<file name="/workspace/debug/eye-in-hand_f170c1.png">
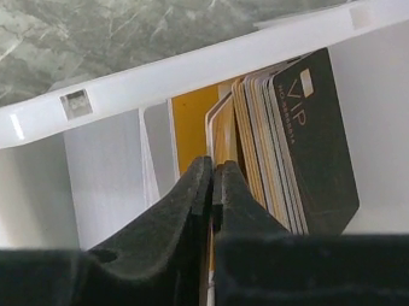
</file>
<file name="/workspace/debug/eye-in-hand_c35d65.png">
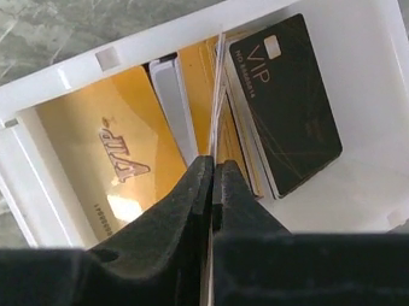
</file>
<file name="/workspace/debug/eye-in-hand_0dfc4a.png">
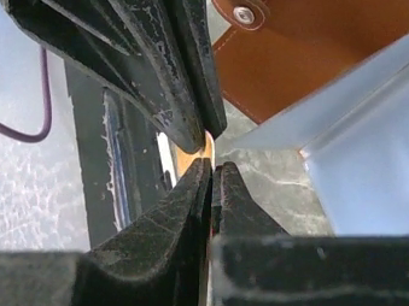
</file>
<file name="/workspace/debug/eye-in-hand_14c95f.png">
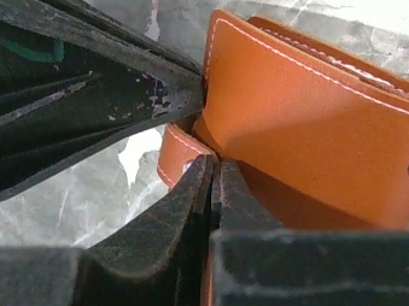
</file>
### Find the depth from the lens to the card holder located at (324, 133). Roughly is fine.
By my estimate, the card holder located at (324, 133) is 13 cm from the camera.

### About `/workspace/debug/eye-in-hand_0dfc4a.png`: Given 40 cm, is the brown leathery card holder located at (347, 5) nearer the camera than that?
yes

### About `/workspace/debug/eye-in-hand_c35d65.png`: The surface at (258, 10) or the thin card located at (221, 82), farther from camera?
Of the surface at (258, 10) and the thin card located at (221, 82), the one sitting further away is the thin card located at (221, 82).

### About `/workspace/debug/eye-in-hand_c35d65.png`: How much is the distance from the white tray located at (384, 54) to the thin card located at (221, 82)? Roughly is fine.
The 3D distance between the white tray located at (384, 54) and the thin card located at (221, 82) comes to 8 cm.

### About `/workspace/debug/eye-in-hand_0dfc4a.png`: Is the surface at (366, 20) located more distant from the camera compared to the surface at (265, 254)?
yes

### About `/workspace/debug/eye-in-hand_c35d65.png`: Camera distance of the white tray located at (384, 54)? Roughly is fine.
The camera sees the white tray located at (384, 54) at a depth of 21 cm.

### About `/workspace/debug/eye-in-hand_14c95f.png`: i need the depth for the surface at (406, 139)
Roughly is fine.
The photo places the surface at (406, 139) at a depth of 12 cm.

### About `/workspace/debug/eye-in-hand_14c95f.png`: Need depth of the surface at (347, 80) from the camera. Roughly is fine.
The range from the camera to the surface at (347, 80) is 12 cm.

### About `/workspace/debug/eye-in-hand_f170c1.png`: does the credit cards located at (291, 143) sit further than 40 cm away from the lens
no

